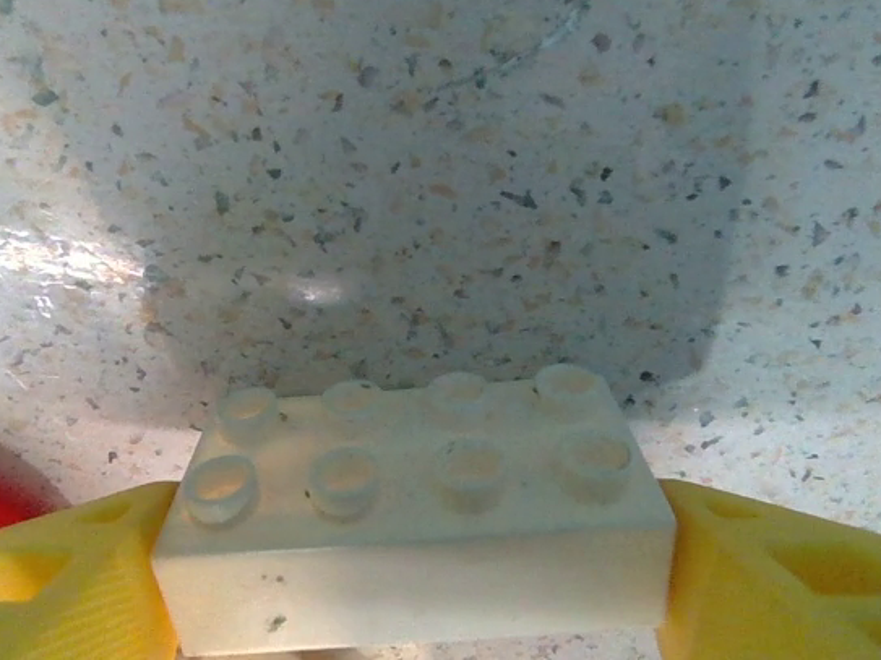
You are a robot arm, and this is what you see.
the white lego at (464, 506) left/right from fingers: right: 0.6 cm
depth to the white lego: 7.7 cm
